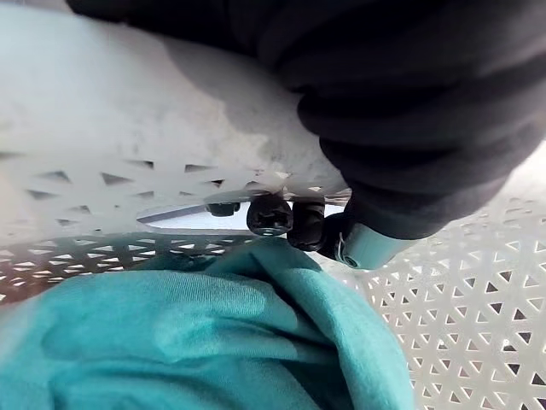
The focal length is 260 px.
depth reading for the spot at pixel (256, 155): 8.0 cm
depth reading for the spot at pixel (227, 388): 9.3 cm
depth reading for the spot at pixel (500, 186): 6.4 cm
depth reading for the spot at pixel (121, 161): 7.3 cm
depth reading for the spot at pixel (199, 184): 8.8 cm
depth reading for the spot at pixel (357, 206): 8.7 cm
